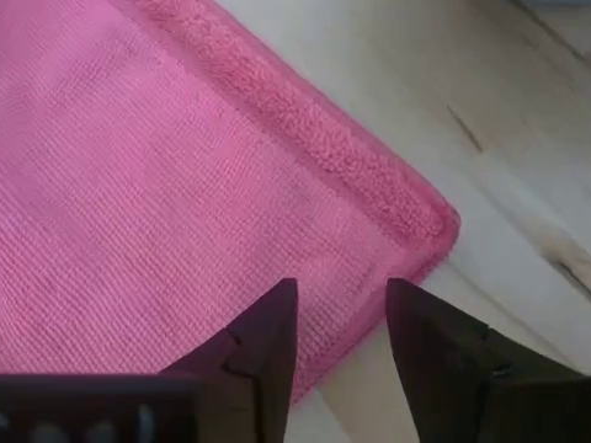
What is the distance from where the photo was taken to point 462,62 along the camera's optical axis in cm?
13.3

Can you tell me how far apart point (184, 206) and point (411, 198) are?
7.3cm

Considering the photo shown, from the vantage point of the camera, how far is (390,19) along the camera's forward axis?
142 mm

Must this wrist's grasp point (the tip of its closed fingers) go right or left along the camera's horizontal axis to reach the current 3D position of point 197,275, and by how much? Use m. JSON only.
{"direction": "left", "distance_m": 0.044}

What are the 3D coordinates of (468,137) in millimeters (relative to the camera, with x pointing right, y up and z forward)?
(56, 27, 127)

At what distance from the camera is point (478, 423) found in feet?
0.20

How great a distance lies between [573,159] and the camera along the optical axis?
4.71 inches

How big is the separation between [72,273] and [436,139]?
12.6cm

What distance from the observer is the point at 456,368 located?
6.7 centimetres

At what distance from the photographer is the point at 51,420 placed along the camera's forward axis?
0.120 feet

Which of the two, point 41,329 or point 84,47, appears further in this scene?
point 84,47

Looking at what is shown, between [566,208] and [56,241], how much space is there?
0.530 feet

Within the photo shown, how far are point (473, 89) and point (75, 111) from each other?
0.14 meters

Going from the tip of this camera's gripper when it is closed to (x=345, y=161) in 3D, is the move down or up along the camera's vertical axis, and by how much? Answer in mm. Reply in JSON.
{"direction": "up", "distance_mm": 38}

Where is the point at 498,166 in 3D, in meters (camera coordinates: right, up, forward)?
(0.063, 0.017, 0.123)

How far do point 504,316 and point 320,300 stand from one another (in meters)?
0.05

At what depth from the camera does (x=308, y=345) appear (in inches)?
4.58

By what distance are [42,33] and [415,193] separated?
0.15 metres

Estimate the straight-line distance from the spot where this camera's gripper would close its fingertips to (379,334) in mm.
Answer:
21

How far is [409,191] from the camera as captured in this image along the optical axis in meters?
0.12

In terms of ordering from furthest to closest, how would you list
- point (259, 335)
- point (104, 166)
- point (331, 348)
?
point (104, 166)
point (331, 348)
point (259, 335)

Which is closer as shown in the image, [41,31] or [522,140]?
[522,140]

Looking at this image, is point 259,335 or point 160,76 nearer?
point 259,335

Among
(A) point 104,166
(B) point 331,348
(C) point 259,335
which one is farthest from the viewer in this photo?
(A) point 104,166

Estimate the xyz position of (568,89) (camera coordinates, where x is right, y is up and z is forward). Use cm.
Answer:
(8.7, 4.2, 12.5)

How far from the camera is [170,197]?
0.13 m

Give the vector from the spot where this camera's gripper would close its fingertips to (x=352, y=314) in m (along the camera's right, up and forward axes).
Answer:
(0.004, -0.008, 0.008)
